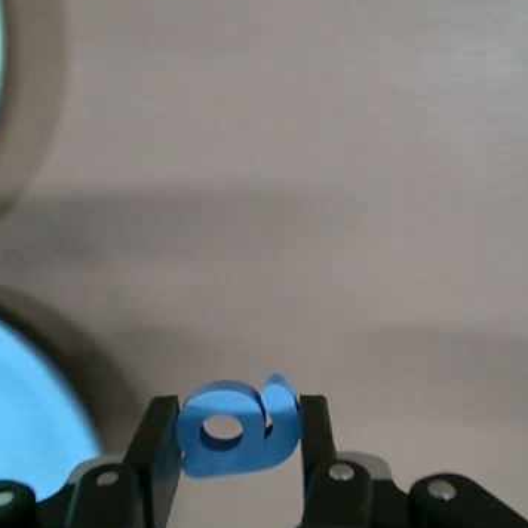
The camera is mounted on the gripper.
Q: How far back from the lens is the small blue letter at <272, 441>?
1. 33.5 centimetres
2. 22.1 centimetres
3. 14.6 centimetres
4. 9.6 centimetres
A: 3
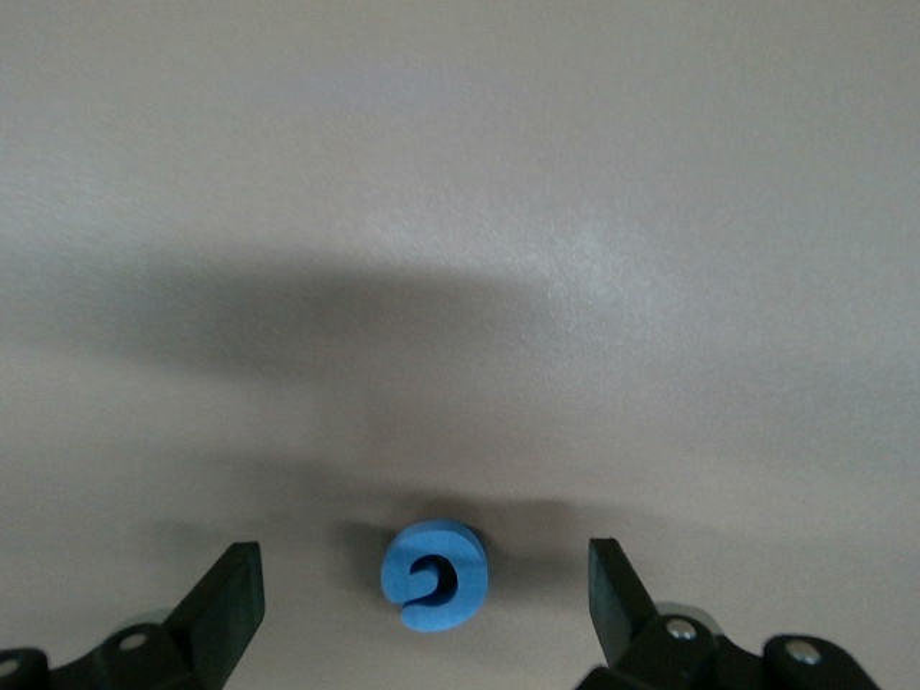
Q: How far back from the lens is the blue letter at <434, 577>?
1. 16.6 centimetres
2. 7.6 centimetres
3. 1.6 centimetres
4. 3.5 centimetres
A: 1
